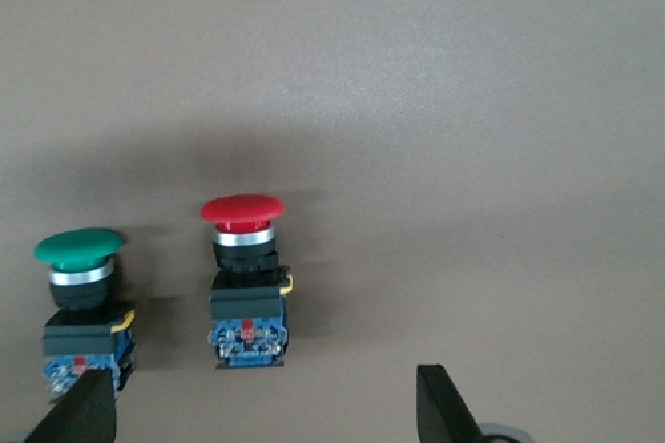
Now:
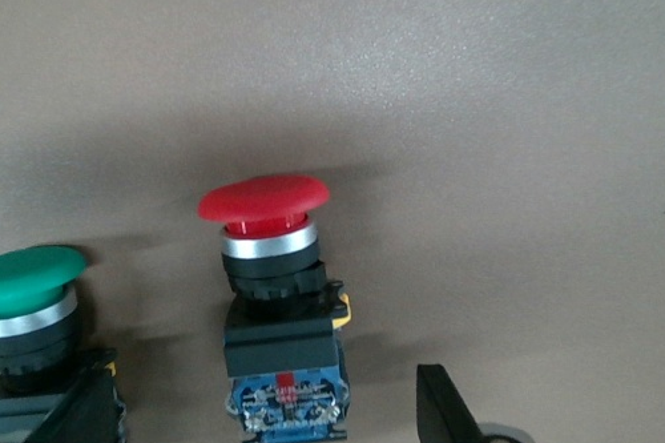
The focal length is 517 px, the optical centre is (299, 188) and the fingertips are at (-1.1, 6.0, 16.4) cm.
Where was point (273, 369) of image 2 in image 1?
[240, 316]
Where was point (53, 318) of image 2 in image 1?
[99, 276]
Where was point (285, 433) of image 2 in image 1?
[244, 359]
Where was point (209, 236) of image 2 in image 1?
[205, 229]
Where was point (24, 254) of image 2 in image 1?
[82, 233]
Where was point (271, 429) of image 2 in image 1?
[236, 356]
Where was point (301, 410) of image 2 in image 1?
[256, 344]
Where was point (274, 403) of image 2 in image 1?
[239, 339]
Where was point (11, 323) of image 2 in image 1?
[72, 277]
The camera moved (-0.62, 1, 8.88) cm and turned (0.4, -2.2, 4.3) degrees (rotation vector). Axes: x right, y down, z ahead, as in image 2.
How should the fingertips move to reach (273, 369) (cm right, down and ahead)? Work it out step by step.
In image 1: (240, 316)
Lens distortion: small
Corrected for the turn = (240, 316) rotated by (-0.4, 2.2, -4.3) degrees = (270, 323)
Disparity in y = 323 - 369 = -46 px
Pixels from centre = 323 - 188 = 135 px
Depth = (focal length * move down - pixels from centre * move ahead) / disparity = (517 * 1 - 135 * 8.88) / (-46) = (517 - 1198.8) / (-46) = -681.8 / (-46) = 14.8 cm
Right of the camera = (x - centre x) * depth / focal length = (273 - 299) * 14.8 / 517 = -0.7 cm
Down from the camera = (y - centre y) * depth / focal length = (369 - 188) * 14.8 / 517 = 5.2 cm
Offset = (right, down, depth) - fingertips = (-0.7, 5.2, 14.8) - (-1.1, 6.0, 16.4) = (0.4, -0.8, -1.6) cm
Would closing now pinch that exact spot? yes
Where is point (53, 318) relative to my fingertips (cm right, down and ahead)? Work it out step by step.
In image 1: (99, 276)
Lens distortion: small
Corrected for the turn = (99, 276) rotated by (-0.4, 2.2, -4.3) degrees = (128, 292)
Disparity in x = 128 - 53 = 75 px
Pixels from centre = 128 - 299 = -171 px
Depth = (focal length * move right - pixels from centre * move ahead) / disparity = (517 * (-0.62) - (-171) * 8.88) / 75 = (-320.54 - (-1518.48)) / 75 = 1197.94 / 75 = 16.0 cm
Right of the camera = (x - centre x) * depth / focal length = (53 - 299) * 16.0 / 517 = -7.6 cm
Down from the camera = (y - centre y) * depth / focal length = (318 - 188) * 16.0 / 517 = 4.0 cm
Offset = (right, down, depth) - fingertips = (-7.6, 4.0, 16.0) - (-1.1, 6.0, 16.4) = (-6.5, -2.0, -0.4) cm
Would closing now pinch that exact spot? no
